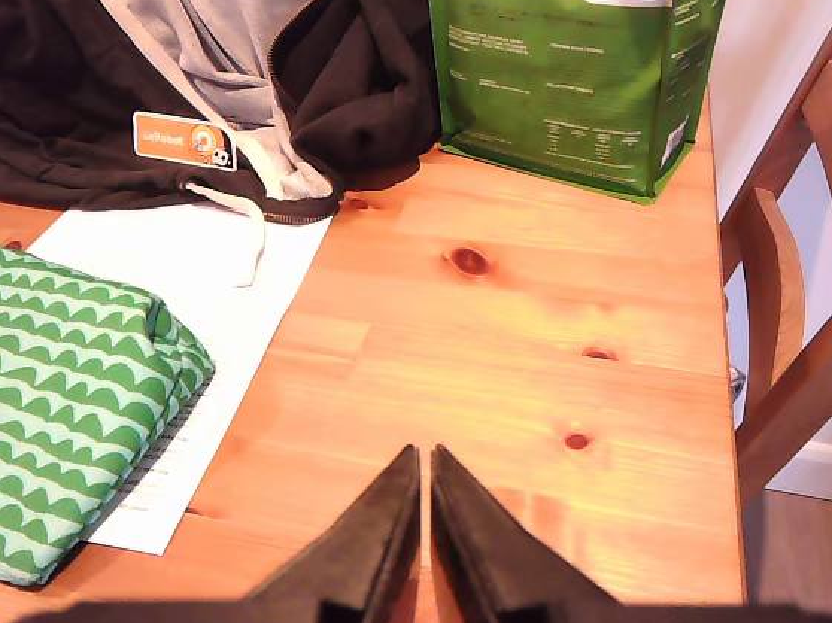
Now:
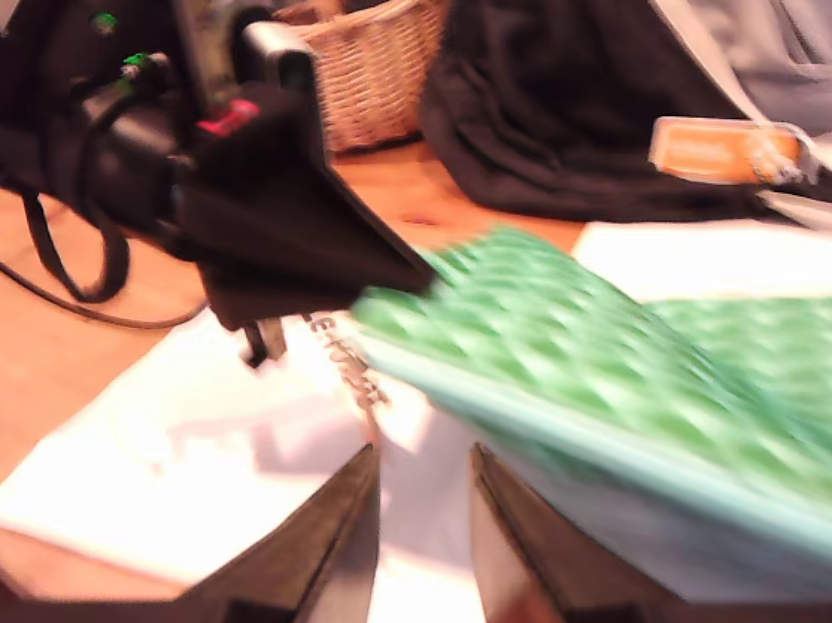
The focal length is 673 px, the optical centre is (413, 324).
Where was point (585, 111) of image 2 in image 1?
[79, 98]
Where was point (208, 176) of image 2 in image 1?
out of view
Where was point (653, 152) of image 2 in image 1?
[135, 142]
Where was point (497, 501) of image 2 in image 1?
on the gripper
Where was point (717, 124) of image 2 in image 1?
[175, 120]
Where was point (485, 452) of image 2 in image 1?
on the gripper
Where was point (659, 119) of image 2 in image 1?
[135, 114]
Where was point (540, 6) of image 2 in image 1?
[12, 4]
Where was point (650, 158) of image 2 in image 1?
[133, 147]
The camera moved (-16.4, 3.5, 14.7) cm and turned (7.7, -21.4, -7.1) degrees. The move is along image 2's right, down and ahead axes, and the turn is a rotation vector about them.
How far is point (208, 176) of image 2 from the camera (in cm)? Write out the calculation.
Same point in image 1: out of view, so can't triangulate
Estimated depth: about 21.8 cm
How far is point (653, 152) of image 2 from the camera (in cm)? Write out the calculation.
Same point in image 1: (135, 142)
Lens distortion: small
Without the rotation = (135, 142) rotated by (-7.7, 21.4, 7.1) degrees = (421, 231)
Disparity in x = 421 - 653 = -232 px
Pixels from centre = 421 - 413 = 8 px
Depth = (focal length * move right - pixels from centre * move ahead) / disparity = (673 * (-16.4) - 8 * 14.7) / (-232) = (-11037.2 - 117.6) / (-232) = -11154.8 / (-232) = 48.1 cm
